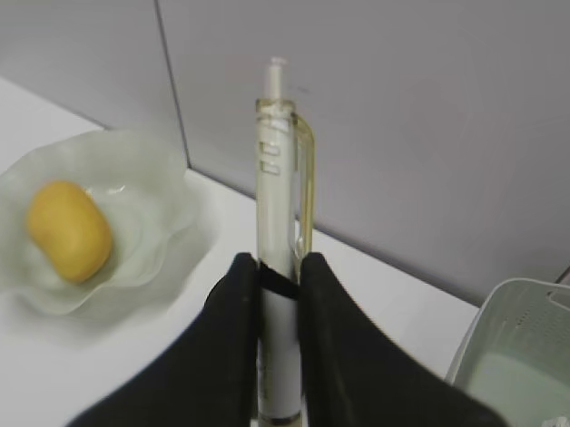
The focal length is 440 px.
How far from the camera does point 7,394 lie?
0.372 meters

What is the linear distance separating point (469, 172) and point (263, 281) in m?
0.286

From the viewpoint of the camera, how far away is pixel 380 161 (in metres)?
0.388

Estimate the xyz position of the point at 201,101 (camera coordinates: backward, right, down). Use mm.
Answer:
(-467, -89, -118)

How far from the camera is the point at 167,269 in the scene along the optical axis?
0.452 meters

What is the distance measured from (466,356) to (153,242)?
1.044 feet

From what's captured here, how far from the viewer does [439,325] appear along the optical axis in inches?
16.34

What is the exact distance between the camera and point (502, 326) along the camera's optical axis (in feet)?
1.258

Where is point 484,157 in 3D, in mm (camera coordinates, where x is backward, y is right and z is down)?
(-333, 149, -42)

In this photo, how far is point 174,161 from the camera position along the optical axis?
1.610 feet

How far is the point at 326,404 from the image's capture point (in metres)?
0.075

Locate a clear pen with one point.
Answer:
[281,178]

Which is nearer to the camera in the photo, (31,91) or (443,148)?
(443,148)

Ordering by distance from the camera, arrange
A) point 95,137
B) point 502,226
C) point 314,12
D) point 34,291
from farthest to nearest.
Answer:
point 95,137, point 34,291, point 502,226, point 314,12

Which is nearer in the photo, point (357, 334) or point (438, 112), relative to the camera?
point (357, 334)

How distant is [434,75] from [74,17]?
400mm

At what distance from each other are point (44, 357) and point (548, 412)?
0.422m

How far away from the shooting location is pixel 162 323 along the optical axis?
0.412 meters
